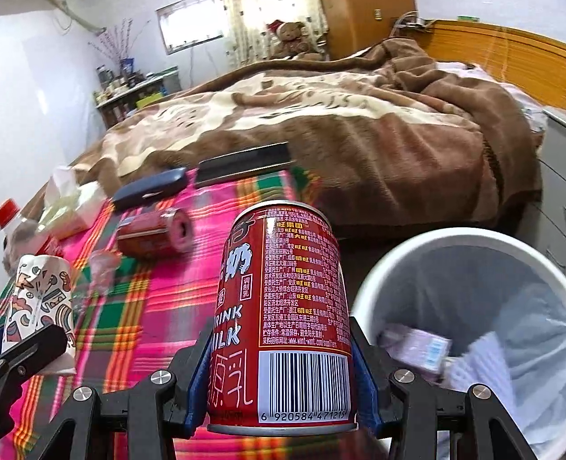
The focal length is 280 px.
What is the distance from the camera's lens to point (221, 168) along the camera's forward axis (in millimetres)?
420

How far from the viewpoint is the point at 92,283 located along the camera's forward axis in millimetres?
284

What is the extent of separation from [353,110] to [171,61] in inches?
92.20

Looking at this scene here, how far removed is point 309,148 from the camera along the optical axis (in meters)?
0.596

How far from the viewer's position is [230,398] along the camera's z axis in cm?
6.7

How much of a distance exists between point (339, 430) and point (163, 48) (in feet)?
9.570

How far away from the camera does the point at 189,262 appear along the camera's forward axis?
0.914 ft

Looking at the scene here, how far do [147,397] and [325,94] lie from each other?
35.07 inches

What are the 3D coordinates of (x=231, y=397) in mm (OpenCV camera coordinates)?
(-15, 47, 68)

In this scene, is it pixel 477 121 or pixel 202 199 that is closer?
pixel 202 199

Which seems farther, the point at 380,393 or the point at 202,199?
the point at 202,199

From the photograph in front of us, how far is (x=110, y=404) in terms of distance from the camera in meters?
0.058

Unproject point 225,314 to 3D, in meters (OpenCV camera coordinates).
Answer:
(-0.019, 0.028, 0.087)

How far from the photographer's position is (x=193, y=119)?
0.973 meters

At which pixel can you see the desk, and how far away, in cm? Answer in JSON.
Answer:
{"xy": [142, 317], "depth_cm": 23.1}

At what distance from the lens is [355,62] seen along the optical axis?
1.290 metres

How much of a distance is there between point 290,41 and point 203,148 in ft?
6.979
